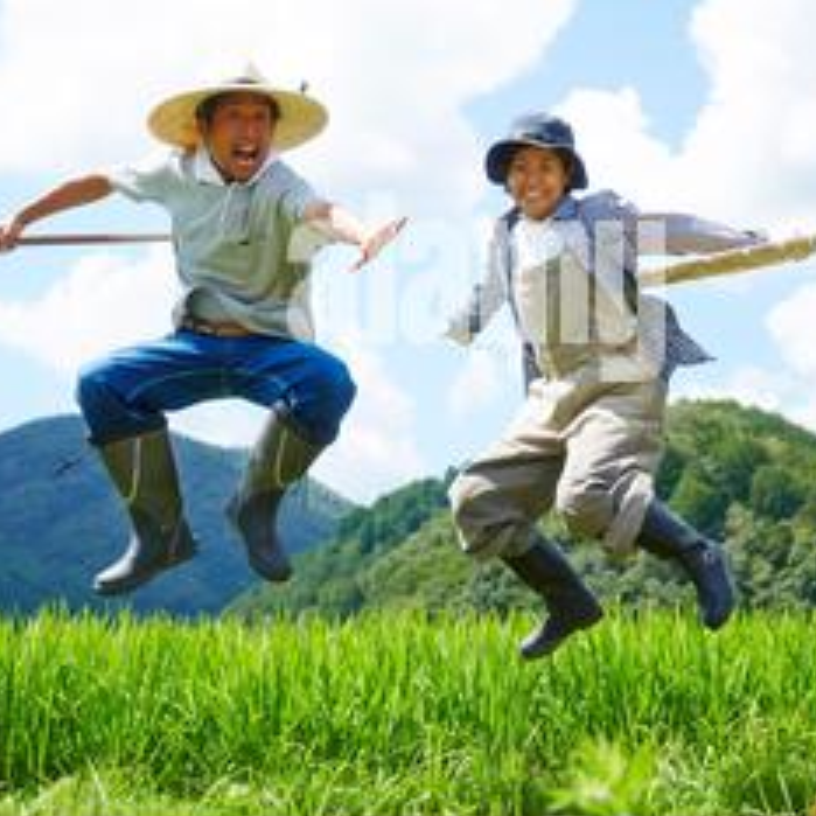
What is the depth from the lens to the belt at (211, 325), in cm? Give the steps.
Opposite edges: (182, 321), (252, 333)
Actual size parallel to the image plane ≈ 22.3 cm
Size in pixels = √((252 − 182)² + (333 − 321)²) = 71 px
Focal length ≈ 1760 px
Distance = focal length × actual size ÷ size in pixels = 1760 × 22.3 ÷ 71 = 552.8 cm
